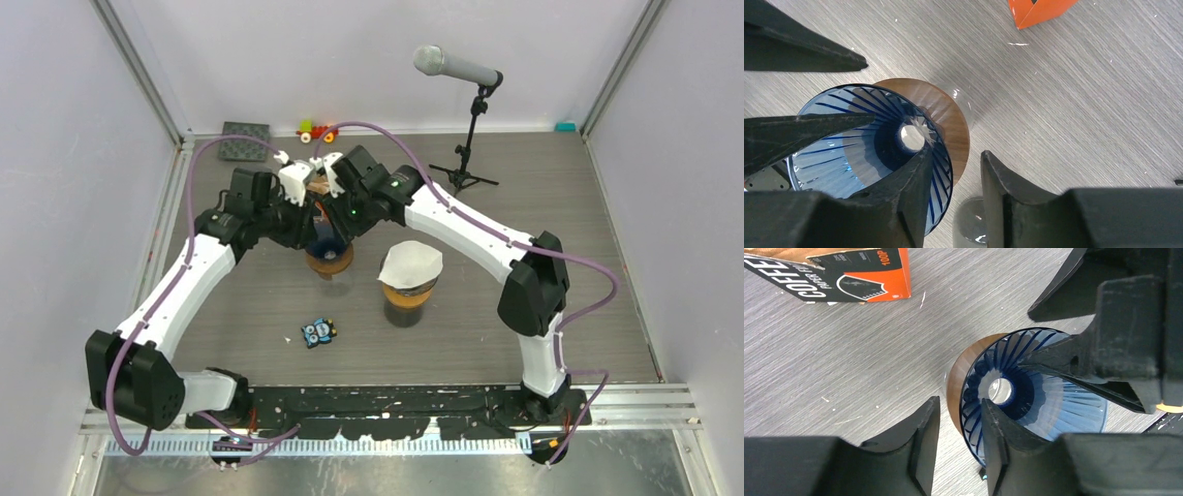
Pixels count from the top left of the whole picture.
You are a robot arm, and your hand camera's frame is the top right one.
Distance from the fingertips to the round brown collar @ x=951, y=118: 1.0 in.
